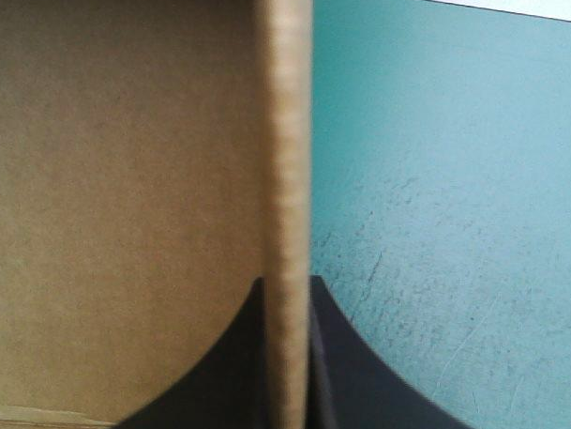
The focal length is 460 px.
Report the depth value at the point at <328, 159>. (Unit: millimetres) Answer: Approximately 434 millimetres
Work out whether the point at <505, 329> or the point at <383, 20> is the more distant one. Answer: The point at <383, 20>
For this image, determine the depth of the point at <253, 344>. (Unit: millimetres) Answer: Approximately 87 millimetres
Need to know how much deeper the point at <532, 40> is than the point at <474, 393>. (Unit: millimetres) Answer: Approximately 106 millimetres
